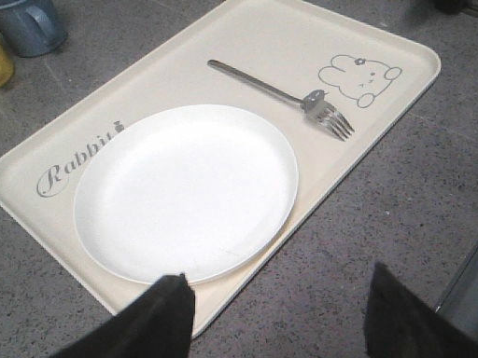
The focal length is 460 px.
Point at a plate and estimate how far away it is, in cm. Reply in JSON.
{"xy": [190, 190], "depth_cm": 39.0}
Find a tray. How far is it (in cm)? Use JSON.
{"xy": [319, 48], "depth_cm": 49.2}
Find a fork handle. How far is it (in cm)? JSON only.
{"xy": [216, 64], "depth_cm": 49.1}
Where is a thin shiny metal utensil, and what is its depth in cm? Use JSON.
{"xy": [317, 109], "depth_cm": 43.7}
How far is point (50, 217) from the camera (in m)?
0.391
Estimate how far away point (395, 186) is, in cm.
37.9
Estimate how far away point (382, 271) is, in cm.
11.5
